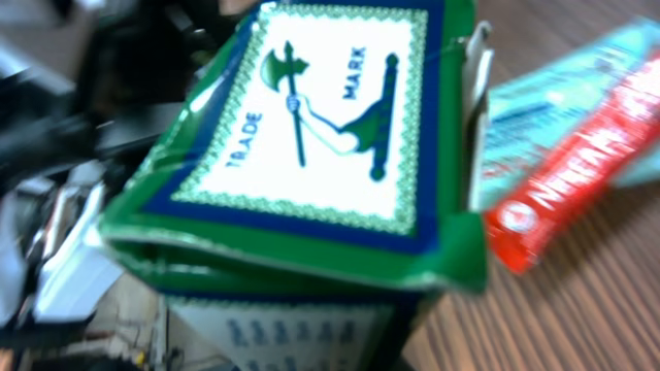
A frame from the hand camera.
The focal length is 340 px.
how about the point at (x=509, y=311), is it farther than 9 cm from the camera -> Yes.
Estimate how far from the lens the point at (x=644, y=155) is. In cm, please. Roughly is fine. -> About 15 cm.
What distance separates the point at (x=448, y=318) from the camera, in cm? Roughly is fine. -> About 21 cm.
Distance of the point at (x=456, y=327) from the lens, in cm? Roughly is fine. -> About 21 cm.
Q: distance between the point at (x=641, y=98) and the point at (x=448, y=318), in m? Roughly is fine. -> About 0.15 m.
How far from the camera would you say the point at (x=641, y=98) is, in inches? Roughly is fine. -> About 6 in.
